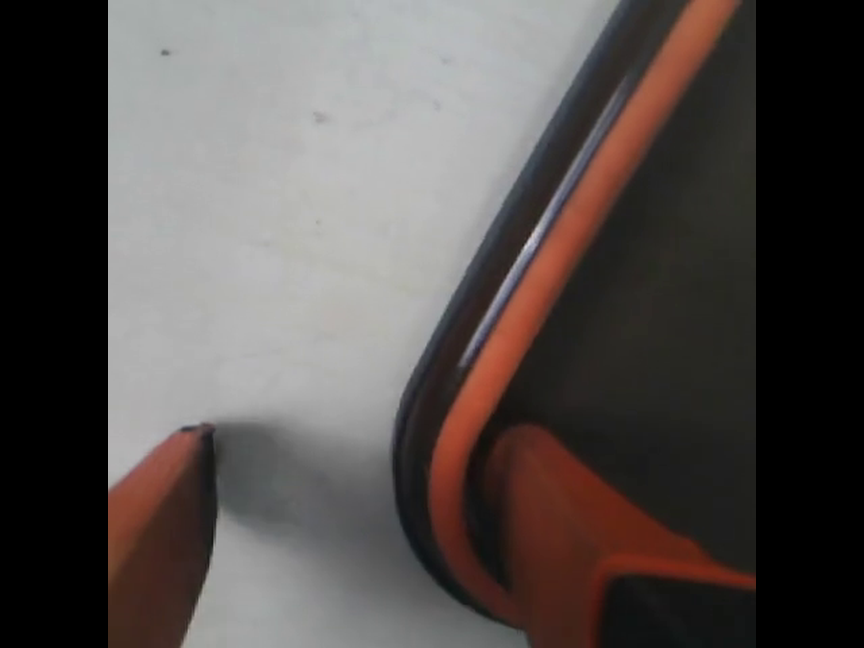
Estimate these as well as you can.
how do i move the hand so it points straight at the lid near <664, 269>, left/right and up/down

right by 2.2 inches; up by 1.3 inches

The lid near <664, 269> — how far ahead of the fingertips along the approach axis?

0.5 inches

